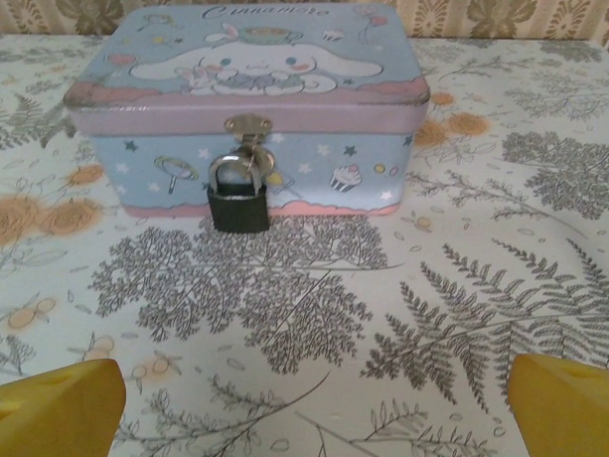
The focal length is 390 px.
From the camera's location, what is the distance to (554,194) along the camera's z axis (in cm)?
24.3

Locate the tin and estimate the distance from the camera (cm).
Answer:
(319, 140), 19.2 cm

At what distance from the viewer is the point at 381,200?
22.4 centimetres

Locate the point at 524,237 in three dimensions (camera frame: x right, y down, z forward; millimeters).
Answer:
(126, 5, 219)

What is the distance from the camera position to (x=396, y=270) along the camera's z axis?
0.673ft

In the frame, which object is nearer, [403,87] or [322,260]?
[403,87]

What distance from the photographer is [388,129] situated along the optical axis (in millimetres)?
187

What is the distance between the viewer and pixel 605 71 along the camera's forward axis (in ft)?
1.159

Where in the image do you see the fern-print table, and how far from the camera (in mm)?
[547,120], 299 mm

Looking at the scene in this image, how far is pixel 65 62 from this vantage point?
37.1cm

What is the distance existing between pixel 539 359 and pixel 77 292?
203 millimetres

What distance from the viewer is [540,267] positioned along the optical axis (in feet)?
0.671

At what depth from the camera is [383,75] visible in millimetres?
194

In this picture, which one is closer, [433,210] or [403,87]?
[403,87]

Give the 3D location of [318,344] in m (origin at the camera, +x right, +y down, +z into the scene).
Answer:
(0.006, 0.053, 0.178)

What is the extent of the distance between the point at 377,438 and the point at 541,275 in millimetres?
124

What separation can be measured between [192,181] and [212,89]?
0.051 metres

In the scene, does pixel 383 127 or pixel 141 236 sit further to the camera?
pixel 141 236

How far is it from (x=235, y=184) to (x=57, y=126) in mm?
188
